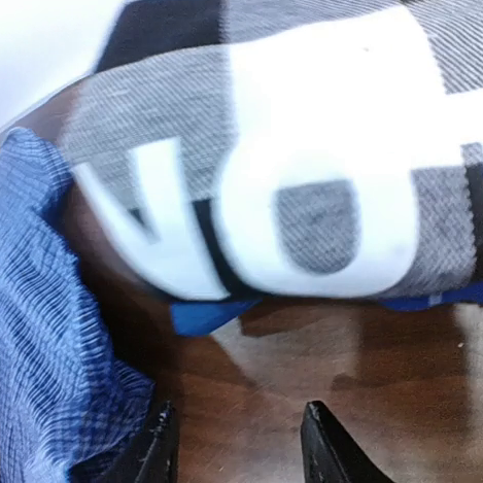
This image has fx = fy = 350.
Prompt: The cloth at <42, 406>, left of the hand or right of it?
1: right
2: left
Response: 2

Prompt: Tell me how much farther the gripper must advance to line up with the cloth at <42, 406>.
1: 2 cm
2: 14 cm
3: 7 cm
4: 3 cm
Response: 3

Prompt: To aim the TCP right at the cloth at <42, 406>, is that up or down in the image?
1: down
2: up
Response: 1

